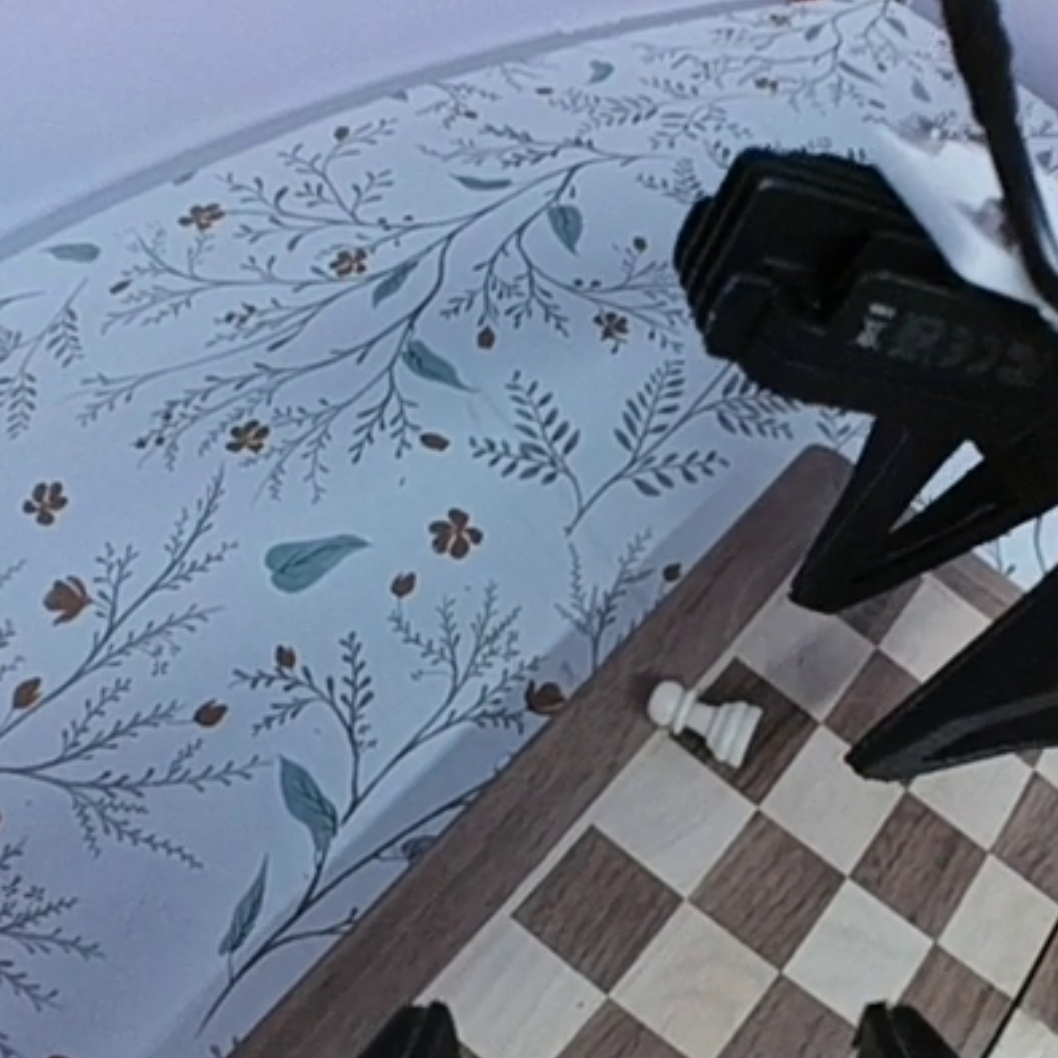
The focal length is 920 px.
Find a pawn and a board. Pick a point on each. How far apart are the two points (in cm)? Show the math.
Pawn: pixel (726, 726), depth ≈ 23.1 cm
Board: pixel (691, 922), depth ≈ 21.2 cm
Difference across the image ≈ 4.7 cm
Depth difference = 23.1 - 21.2 = 1.9 cm
Straight-line distance = √(difference across the image² + depth difference²) = √(4.7² + 1.9²) = 5.1 cm
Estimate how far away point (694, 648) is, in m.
0.248
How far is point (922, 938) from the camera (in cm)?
21.8
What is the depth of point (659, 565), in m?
0.287
